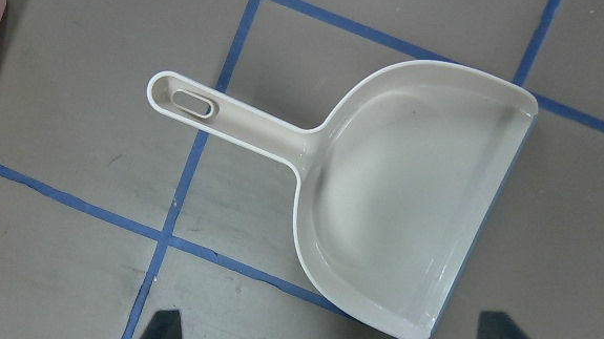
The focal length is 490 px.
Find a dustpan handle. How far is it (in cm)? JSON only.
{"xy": [176, 97], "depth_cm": 44.5}
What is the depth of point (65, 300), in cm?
45.4
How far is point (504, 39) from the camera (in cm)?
43.6
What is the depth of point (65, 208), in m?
0.451
